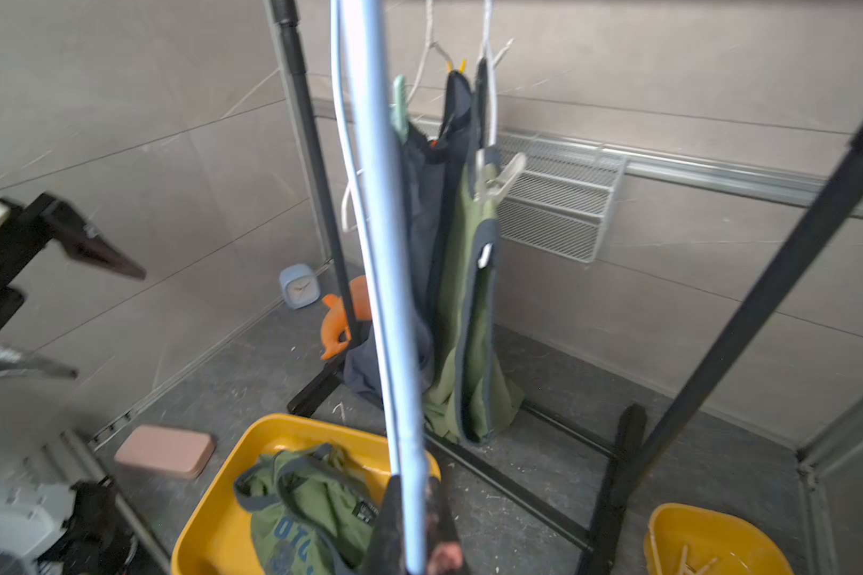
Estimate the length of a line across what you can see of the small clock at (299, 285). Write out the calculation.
Physical span ~ 10.7 cm
Opposite edges: (292, 265), (306, 306)
Span in pixels = sqrt((306 - 292)**2 + (306 - 265)**2) = 43 px
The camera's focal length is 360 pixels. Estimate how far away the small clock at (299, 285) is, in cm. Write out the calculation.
Depth = focal length * physical span / span in pixels = 360 * 10.7 / 43 = 89.6 cm
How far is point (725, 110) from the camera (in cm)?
48.8
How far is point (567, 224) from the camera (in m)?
0.590
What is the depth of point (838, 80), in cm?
42.2
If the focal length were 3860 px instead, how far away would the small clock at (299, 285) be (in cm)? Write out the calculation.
Depth = focal length * physical span / span in pixels = 3860 * 10.7 / 43 = 960.5 cm
